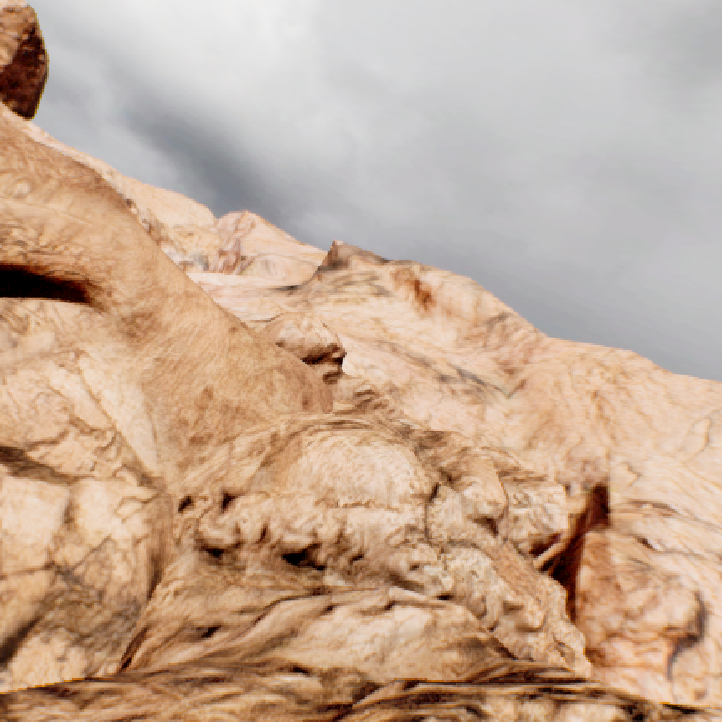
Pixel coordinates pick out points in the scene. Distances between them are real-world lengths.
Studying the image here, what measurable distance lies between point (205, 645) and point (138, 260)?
792cm

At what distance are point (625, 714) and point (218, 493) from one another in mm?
8461

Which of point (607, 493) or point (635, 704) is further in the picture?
point (607, 493)

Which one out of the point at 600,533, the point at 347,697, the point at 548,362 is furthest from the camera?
the point at 548,362

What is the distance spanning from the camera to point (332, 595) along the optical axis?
26.1 feet

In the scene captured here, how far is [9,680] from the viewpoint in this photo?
23.4 feet

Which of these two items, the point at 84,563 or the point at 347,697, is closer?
the point at 347,697

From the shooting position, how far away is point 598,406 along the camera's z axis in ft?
74.3

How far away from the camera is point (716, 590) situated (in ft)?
45.2

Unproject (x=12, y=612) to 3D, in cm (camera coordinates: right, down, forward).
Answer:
(-504, 363, 736)

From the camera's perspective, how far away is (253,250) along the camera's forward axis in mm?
47927

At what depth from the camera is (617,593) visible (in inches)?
553

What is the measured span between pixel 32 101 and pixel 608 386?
262ft

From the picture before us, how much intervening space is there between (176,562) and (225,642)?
2990 mm

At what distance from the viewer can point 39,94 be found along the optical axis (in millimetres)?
70444

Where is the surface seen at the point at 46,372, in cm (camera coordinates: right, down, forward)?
(-610, 23, 989)

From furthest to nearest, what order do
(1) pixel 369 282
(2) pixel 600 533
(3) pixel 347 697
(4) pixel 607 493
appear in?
1. (1) pixel 369 282
2. (4) pixel 607 493
3. (2) pixel 600 533
4. (3) pixel 347 697

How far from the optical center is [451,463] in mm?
12527

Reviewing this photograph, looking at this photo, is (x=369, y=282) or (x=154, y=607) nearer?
(x=154, y=607)

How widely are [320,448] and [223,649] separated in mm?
4150

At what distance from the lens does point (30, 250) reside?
10129 millimetres

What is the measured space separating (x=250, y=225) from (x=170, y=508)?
4875 cm

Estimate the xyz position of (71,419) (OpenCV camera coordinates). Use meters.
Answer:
(-5.56, 1.12, 9.84)
